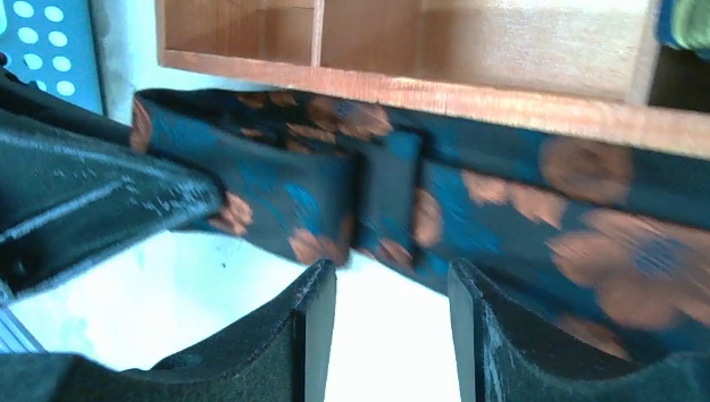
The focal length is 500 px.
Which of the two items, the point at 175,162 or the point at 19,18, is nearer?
the point at 175,162

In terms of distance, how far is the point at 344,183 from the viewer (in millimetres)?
172

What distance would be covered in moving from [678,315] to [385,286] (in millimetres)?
107

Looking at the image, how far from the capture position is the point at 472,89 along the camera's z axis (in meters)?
0.106

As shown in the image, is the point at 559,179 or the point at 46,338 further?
the point at 46,338

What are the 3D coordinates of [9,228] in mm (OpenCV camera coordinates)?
(-119, 10, 180)

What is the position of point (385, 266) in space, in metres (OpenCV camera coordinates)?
(0.012, 0.024, 0.181)

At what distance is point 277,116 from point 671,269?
14.2cm

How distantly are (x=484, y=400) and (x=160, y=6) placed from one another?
174 millimetres

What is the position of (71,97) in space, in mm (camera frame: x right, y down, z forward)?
(-177, -65, 325)

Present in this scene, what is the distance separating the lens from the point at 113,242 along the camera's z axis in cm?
19.4

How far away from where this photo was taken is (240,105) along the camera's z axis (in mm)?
198

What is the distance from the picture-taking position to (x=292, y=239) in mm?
186

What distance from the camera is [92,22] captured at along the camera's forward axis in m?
0.338

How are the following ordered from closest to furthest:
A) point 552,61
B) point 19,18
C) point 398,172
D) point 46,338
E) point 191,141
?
point 552,61
point 398,172
point 191,141
point 19,18
point 46,338

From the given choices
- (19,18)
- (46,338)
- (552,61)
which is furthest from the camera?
(46,338)

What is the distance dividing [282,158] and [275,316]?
0.282 feet

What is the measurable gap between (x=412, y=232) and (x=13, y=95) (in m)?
0.148

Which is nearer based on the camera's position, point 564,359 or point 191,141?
point 564,359

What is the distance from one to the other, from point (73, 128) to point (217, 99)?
0.052 m

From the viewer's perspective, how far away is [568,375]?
60 mm

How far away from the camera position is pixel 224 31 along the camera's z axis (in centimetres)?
20.6

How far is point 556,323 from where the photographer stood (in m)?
0.136
